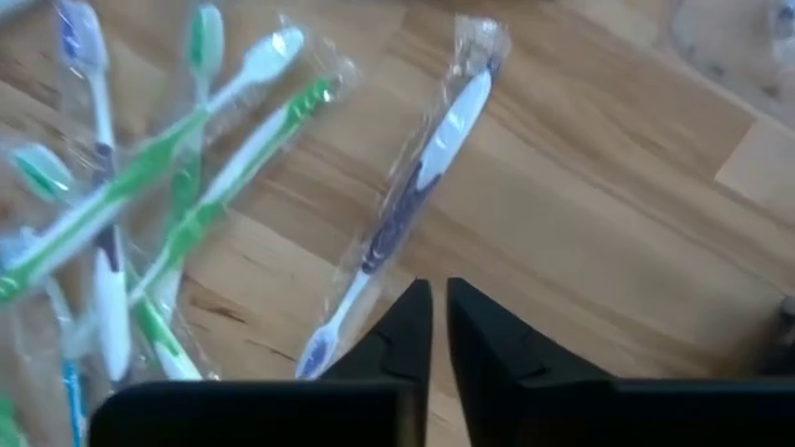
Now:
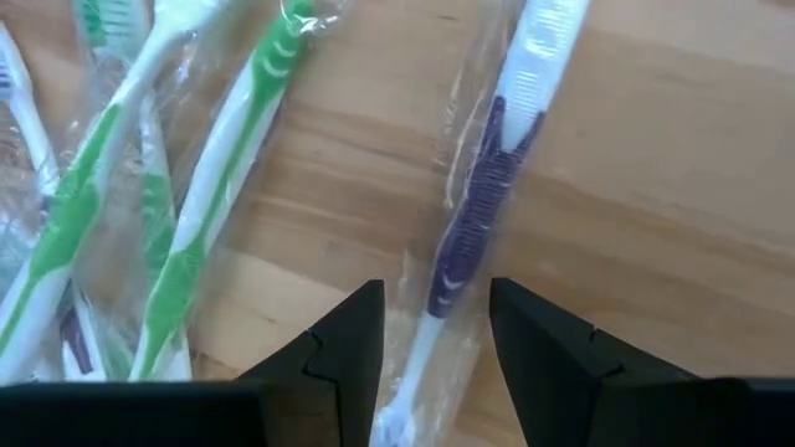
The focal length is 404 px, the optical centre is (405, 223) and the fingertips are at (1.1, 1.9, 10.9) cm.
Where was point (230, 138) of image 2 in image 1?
[261, 144]
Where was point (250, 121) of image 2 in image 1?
[275, 138]
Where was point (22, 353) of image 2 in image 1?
[77, 250]
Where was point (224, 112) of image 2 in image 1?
[262, 129]
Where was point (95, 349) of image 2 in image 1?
[122, 257]
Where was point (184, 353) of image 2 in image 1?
[182, 274]
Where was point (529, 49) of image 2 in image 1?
[442, 143]
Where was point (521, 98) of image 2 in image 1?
[430, 165]
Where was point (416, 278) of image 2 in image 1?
[355, 249]
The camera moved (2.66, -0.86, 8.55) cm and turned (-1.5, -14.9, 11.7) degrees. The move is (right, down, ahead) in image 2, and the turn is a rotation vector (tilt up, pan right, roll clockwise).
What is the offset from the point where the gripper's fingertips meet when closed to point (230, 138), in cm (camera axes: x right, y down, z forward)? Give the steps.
Same point in image 1: (261, 144)
Lens distortion: small
Corrected for the turn = (261, 144) rotated by (1.5, 14.9, -11.7) degrees = (358, 157)
Parallax in x = 358 - 230 = 128 px
Pixels from centre = 358 - 405 = -47 px
Depth = (focal length * move right - pixels from centre * move ahead) / parallax = (404 * 2.66 - (-47) * 8.55) / 128 = (1074.64 - (-401.85)) / 128 = 1476.49 / 128 = 11.5 cm
Right of the camera = (x - centre x) * depth / focal length = (230 - 405) * 11.5 / 404 = -5.0 cm
Down from the camera = (y - centre y) * depth / focal length = (138 - 223) * 11.5 / 404 = -2.4 cm
Offset = (right, down, depth) - fingertips = (-5.0, -2.4, 11.5) - (1.1, 1.9, 10.9) = (-6.1, -4.3, 0.6) cm
Would closing now pinch that exact spot? no
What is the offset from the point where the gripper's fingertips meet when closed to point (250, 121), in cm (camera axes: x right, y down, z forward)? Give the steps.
Same point in image 1: (275, 138)
Lens distortion: small
Corrected for the turn = (275, 138) rotated by (1.5, 14.9, -11.7) degrees = (369, 148)
Parallax in x = 369 - 250 = 119 px
Pixels from centre = 369 - 405 = -36 px
Depth = (focal length * move right - pixels from centre * move ahead) / parallax = (404 * 2.66 - (-36) * 8.55) / 119 = (1074.64 - (-307.8)) / 119 = 1382.44 / 119 = 11.6 cm
Right of the camera = (x - centre x) * depth / focal length = (250 - 405) * 11.6 / 404 = -4.5 cm
Down from the camera = (y - centre y) * depth / focal length = (121 - 223) * 11.6 / 404 = -2.9 cm
Offset = (right, down, depth) - fingertips = (-4.5, -2.9, 11.6) - (1.1, 1.9, 10.9) = (-5.6, -4.8, 0.7) cm
Would closing now pinch that exact spot? no
